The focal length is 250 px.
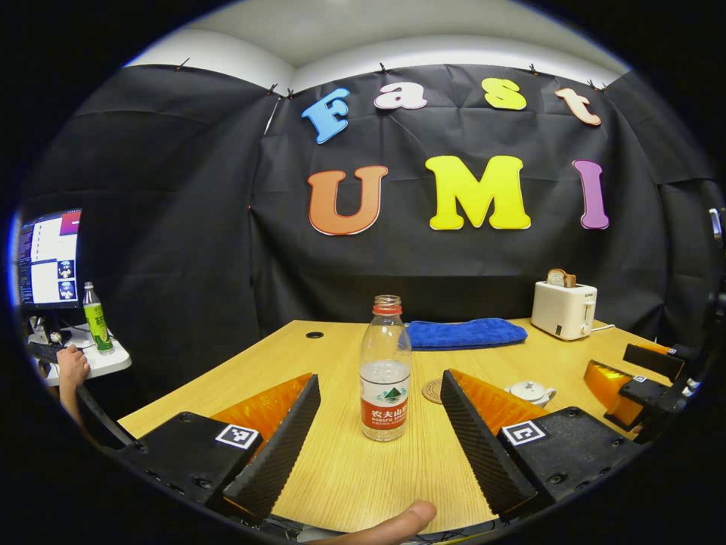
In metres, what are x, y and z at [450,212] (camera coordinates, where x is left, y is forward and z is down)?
(-0.280, 0.727, -0.224)

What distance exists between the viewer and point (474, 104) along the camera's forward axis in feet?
2.184

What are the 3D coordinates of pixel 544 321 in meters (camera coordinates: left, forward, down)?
(-0.523, 0.543, 0.158)

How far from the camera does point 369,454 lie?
0.210 metres

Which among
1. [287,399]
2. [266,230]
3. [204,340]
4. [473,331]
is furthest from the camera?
[266,230]

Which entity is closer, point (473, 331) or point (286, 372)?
point (286, 372)

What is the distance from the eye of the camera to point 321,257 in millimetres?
823

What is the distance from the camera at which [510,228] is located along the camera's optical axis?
66.9 centimetres

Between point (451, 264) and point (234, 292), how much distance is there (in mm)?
767

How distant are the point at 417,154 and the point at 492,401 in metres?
0.861

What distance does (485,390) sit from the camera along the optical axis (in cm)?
10.3

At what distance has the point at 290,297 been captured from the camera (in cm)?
88.0

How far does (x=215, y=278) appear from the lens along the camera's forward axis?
74.9cm

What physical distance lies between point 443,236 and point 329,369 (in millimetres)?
563

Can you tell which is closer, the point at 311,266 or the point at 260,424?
the point at 260,424

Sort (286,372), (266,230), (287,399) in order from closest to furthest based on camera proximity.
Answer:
(287,399), (286,372), (266,230)

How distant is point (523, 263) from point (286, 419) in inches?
31.68

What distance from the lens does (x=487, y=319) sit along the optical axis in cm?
61.0

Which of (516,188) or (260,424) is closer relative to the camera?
(260,424)

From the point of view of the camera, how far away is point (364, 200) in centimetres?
79.9

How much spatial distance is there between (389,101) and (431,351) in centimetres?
106.1

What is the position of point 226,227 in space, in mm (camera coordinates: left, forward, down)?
(510, 786, -191)

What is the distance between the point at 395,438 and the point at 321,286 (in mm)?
657
